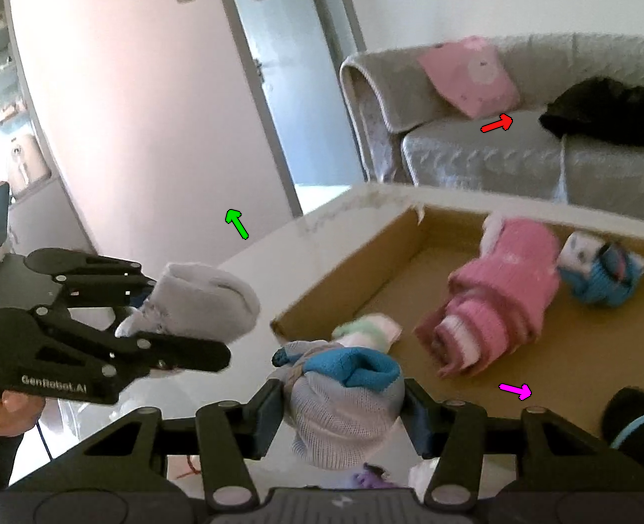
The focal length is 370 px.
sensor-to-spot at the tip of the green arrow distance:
152 cm.
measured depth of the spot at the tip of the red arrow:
112 cm.
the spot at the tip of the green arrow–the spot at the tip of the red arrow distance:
115 cm.
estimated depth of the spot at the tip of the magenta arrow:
21 cm.
